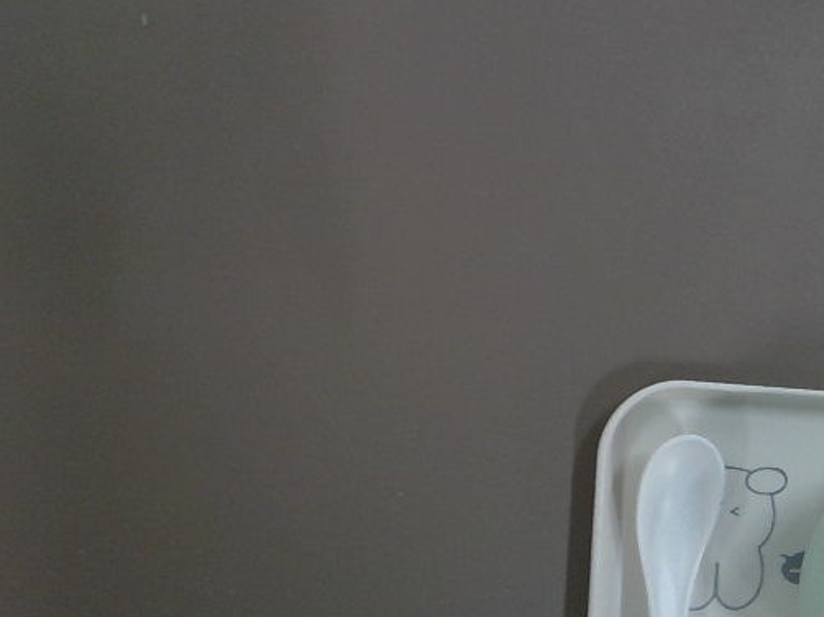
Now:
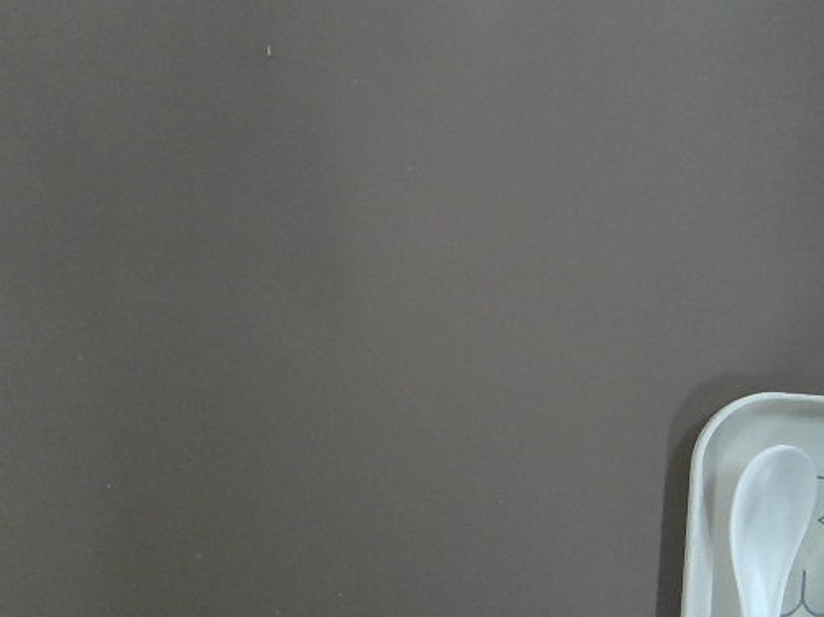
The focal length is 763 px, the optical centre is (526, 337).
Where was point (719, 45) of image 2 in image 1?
[628, 23]
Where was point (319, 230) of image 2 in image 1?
[204, 215]
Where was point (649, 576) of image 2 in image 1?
[555, 571]
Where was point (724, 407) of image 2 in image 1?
[631, 396]
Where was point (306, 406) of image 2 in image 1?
[191, 399]
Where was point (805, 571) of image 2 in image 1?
[717, 564]
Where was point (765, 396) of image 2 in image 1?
[672, 384]
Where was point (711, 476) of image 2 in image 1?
[619, 467]
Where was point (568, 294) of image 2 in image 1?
[470, 281]
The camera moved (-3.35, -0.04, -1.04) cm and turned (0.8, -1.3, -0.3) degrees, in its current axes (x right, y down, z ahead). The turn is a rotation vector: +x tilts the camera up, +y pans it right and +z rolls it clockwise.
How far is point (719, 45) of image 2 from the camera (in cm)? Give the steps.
Same point in image 1: (628, 23)
Lens distortion: small
Corrected for the turn = (628, 23) rotated by (-0.8, 1.3, 0.3) degrees = (647, 35)
Parallax in x = 647 - 719 = -72 px
Pixels from centre = 647 - 526 = 121 px
Depth = (focal length * move right - pixels from centre * move ahead) / parallax = (763 * (-3.35) - 121 * (-1.04)) / (-72) = (-2556.05 - (-125.84)) / (-72) = -2430.21 / (-72) = 33.8 cm
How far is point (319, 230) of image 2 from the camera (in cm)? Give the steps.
Same point in image 1: (204, 215)
Lens distortion: small
Corrected for the turn = (204, 215) rotated by (-0.8, 1.3, 0.3) degrees = (225, 225)
Parallax in x = 225 - 319 = -94 px
Pixels from centre = 225 - 526 = -301 px
Depth = (focal length * move right - pixels from centre * move ahead) / parallax = (763 * (-3.35) - (-301) * (-1.04)) / (-94) = (-2556.05 - 313.04) / (-94) = -2869.09 / (-94) = 30.5 cm
